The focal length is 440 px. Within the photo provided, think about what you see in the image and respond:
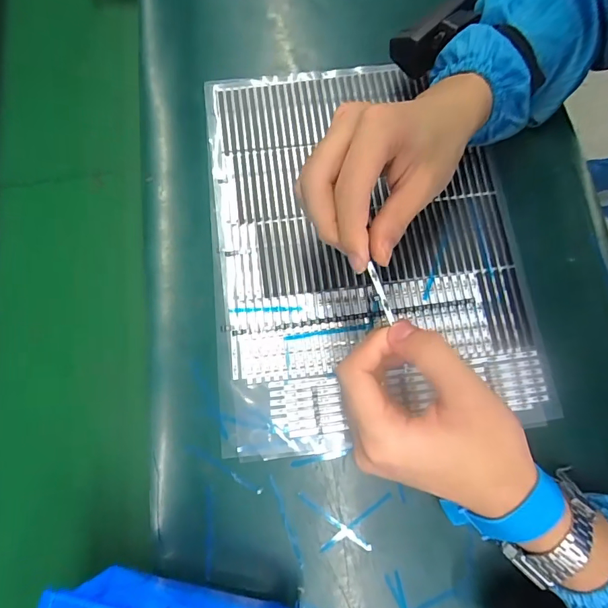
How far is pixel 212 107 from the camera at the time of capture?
14.71 inches

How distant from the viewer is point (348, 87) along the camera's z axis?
0.378 meters

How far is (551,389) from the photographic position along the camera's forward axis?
31.7 cm

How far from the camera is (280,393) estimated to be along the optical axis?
32.0 cm

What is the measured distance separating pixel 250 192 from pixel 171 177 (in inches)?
2.61

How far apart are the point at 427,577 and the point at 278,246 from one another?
254mm

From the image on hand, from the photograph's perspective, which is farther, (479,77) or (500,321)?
(500,321)

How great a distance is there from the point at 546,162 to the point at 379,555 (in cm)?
33.0

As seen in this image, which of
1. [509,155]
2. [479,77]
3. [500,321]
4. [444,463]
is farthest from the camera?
[509,155]

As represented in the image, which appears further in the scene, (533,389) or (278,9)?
(278,9)

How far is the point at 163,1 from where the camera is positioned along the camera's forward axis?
0.401 m

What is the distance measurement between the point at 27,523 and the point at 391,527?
263 mm

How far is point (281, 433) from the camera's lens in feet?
1.036

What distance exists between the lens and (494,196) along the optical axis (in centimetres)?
35.4

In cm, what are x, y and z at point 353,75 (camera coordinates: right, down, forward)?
(4.3, -19.7, 37.8)

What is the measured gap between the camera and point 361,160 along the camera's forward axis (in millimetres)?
239

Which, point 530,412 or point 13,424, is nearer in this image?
point 530,412

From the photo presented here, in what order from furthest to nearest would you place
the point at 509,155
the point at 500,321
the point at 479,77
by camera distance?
the point at 509,155
the point at 500,321
the point at 479,77

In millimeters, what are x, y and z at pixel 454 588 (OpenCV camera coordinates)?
(100, 189, 294)

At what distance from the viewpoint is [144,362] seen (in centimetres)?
34.0

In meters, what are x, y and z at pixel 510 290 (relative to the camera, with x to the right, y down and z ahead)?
(0.158, -0.010, 0.335)

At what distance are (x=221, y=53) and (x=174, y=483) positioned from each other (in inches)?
13.87

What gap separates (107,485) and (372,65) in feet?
1.305
